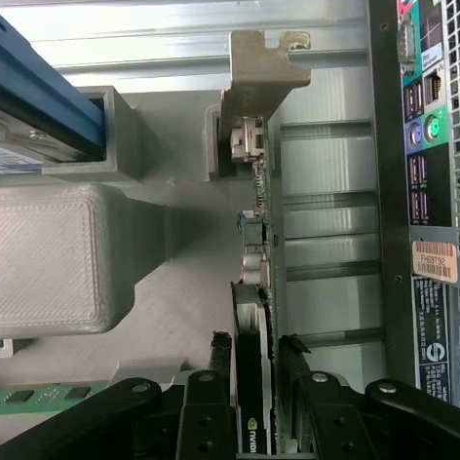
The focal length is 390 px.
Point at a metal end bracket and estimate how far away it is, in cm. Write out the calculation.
Position in the image: (264, 77)
Edges: (231, 85), (306, 85)
Apparent span = 306 - 231 = 75 px
Actual span ~ 1.8 cm
Distance from the camera = focal length * actual span / apparent span = 390 * 1.8 / 75 = 9.4 cm
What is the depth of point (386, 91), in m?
0.198
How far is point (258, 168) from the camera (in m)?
0.139
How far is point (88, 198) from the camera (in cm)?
7.0
